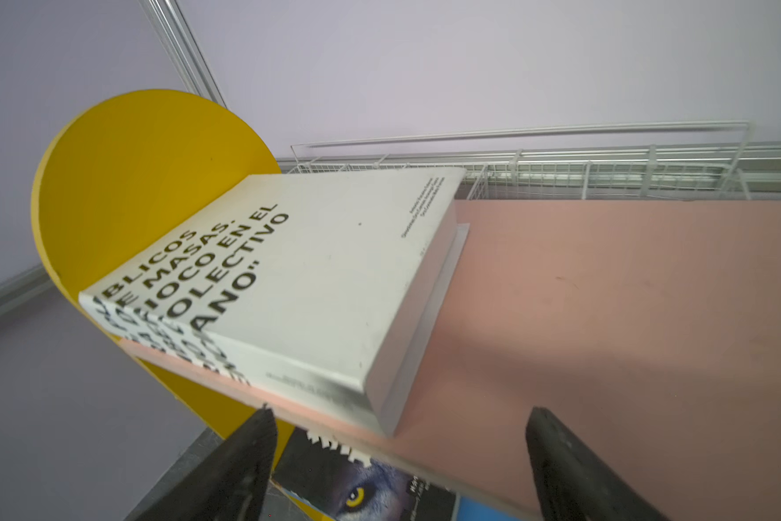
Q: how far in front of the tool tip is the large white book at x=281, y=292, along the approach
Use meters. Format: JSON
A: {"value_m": 0.066}
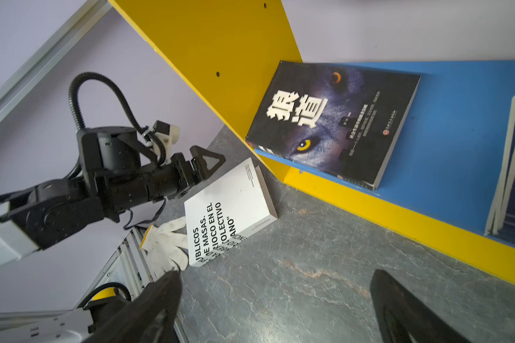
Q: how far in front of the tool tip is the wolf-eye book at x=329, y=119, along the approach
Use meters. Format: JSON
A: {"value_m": 0.214}
